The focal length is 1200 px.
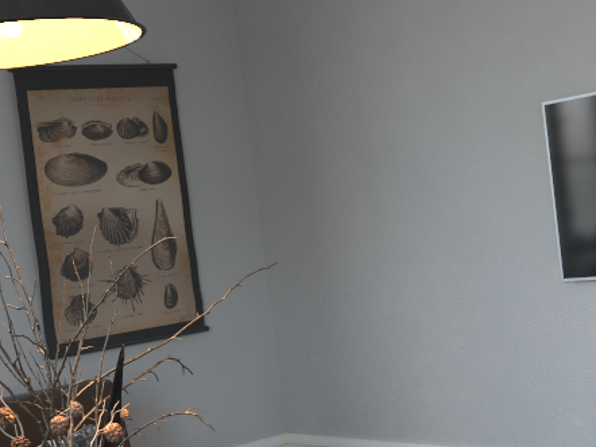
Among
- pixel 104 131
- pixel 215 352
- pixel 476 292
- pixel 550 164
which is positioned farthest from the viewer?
pixel 215 352

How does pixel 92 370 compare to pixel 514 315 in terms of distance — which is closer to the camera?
pixel 514 315

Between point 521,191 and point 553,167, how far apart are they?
191mm

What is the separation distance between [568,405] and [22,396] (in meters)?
1.87

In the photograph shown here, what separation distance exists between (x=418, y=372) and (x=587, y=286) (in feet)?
2.84

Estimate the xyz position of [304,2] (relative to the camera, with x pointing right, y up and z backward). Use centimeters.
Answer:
(2, 91, -499)

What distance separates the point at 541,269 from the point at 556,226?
19 centimetres

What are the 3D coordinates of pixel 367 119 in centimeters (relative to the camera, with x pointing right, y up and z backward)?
(27, 41, -478)

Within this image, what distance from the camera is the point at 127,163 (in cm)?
484

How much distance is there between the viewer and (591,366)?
410 centimetres

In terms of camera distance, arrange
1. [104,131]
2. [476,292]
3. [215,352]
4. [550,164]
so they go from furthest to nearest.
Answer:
[215,352], [104,131], [476,292], [550,164]

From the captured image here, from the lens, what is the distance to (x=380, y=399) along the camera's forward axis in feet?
15.9

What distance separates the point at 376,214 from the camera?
4787mm

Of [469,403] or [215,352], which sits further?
[215,352]

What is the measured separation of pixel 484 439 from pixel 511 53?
141 centimetres

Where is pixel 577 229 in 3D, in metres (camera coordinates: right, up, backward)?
(0.92, -0.02, -4.05)

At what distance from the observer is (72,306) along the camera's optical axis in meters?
4.62

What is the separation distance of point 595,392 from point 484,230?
0.70 meters

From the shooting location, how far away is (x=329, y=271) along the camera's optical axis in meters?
5.02

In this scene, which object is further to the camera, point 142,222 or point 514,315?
point 142,222

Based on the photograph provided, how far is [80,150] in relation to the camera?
469cm

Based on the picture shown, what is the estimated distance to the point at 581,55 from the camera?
403 centimetres

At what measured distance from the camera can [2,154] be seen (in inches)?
178
